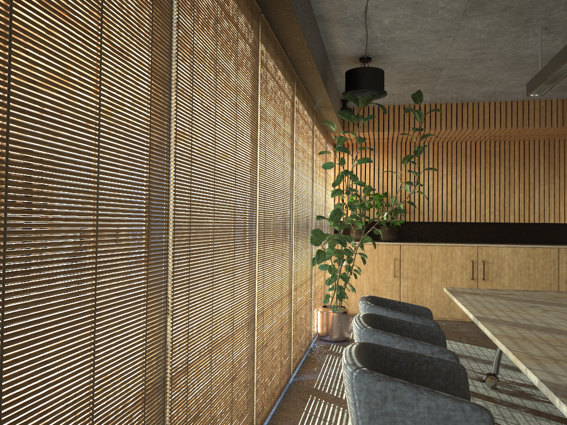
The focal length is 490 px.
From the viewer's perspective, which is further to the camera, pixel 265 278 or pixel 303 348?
pixel 303 348

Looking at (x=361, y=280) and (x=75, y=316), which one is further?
(x=361, y=280)

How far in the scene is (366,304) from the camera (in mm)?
3924

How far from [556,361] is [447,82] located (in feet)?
16.6

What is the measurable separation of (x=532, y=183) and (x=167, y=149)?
805cm

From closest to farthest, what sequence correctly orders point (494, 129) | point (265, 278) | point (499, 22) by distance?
1. point (265, 278)
2. point (499, 22)
3. point (494, 129)

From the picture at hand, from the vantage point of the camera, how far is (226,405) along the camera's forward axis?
282 centimetres

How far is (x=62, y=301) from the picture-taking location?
1.36m

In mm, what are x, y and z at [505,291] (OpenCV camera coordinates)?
(2141, 767, 4741)

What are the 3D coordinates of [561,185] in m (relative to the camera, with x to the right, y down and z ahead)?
(4.74, -0.46, 8.39)

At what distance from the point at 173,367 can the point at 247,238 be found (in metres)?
1.27

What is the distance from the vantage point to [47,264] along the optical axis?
1294 mm

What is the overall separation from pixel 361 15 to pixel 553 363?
3436mm

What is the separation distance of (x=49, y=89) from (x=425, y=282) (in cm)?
767

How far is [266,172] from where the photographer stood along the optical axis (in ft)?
12.3

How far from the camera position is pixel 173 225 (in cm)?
207

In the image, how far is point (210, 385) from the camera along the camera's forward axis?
2.56 meters

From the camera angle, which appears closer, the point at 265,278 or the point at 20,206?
the point at 20,206

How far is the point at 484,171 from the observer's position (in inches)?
340

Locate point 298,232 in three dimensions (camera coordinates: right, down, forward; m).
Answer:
(0.16, 0.21, 5.22)

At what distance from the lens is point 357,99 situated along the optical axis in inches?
221

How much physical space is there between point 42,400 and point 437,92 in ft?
22.5

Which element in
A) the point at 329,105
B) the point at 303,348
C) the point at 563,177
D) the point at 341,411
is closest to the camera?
the point at 341,411
